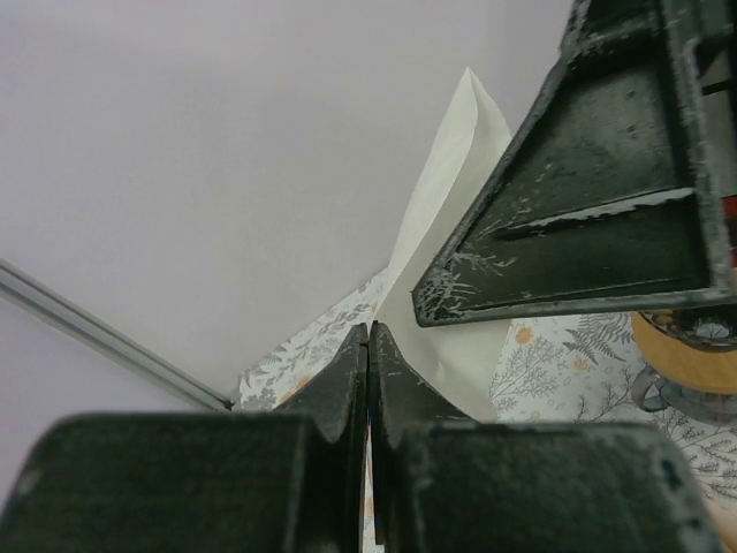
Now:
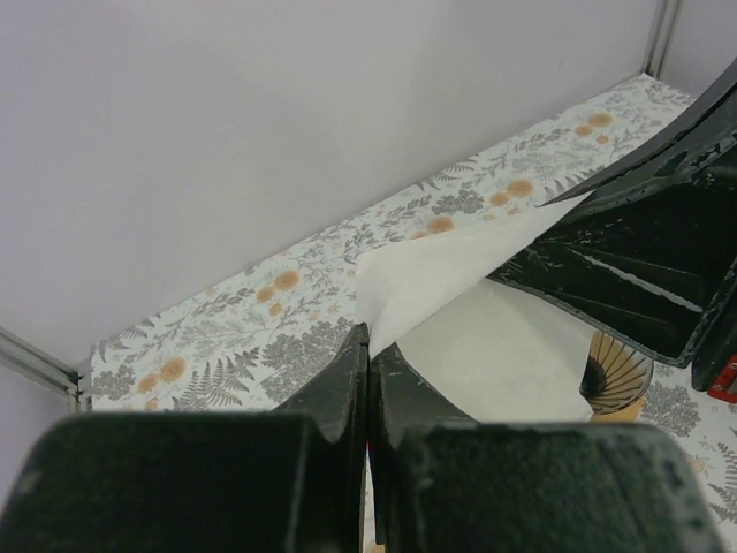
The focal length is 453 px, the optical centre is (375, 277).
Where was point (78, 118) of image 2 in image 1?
[203, 173]
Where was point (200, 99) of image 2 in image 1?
[294, 136]
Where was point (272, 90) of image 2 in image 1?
[353, 114]
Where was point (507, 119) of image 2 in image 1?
hidden
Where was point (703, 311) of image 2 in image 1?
moved
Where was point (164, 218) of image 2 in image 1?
[280, 249]
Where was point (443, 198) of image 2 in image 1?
hidden
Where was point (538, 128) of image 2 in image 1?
hidden
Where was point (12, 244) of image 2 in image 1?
[168, 290]
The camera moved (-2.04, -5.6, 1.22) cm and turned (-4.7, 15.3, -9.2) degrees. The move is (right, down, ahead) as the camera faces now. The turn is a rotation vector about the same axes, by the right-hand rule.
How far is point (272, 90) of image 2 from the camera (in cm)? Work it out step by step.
In image 1: (353, 114)
Lens distortion: small
Without the rotation = (353, 114) rotated by (4.7, -15.3, 9.2) degrees = (257, 51)
Parallax in y = 51 - 90 = -39 px
Pixels from centre = 51 - 277 = -226 px
Depth = (focal length * move down - pixels from centre * move ahead) / parallax = (453 * (-5.6) - (-226) * 1.22) / (-39) = (-2536.8 - (-275.72)) / (-39) = -2261.08 / (-39) = 58.0 cm
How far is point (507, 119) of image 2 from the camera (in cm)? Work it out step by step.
In image 1: hidden, so can't triangulate
Depth by eye: about 80.3 cm
